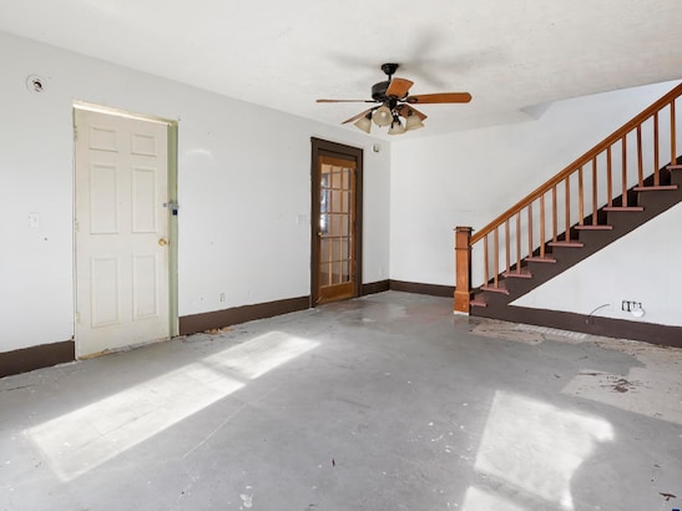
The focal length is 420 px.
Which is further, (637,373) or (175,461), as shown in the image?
(637,373)

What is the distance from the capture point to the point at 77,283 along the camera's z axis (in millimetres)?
3622

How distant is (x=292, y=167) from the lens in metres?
5.60

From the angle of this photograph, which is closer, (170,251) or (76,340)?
(76,340)

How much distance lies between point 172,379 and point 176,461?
1224 mm

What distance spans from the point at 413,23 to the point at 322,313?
12.0 feet

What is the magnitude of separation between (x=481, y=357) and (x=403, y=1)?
9.76 feet

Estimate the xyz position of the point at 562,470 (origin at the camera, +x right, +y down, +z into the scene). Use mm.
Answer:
(1095, 1066, 2154)

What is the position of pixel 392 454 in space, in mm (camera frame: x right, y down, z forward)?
(269, 1059, 2265)

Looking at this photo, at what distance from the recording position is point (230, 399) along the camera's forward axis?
289 centimetres

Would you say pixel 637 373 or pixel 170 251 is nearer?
pixel 637 373

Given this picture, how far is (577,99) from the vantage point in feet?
18.6

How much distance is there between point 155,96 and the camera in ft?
13.4

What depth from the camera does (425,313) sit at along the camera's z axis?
577 cm

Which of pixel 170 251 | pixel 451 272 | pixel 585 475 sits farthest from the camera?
pixel 451 272

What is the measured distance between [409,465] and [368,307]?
399 cm

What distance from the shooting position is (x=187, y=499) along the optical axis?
183cm

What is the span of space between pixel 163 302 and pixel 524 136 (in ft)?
17.1

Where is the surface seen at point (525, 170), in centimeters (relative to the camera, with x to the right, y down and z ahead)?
(258, -120, 611)

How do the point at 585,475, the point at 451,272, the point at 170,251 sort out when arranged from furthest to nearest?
1. the point at 451,272
2. the point at 170,251
3. the point at 585,475

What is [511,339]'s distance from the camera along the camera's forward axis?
458 cm

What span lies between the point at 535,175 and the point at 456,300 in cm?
209

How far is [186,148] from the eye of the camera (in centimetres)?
437
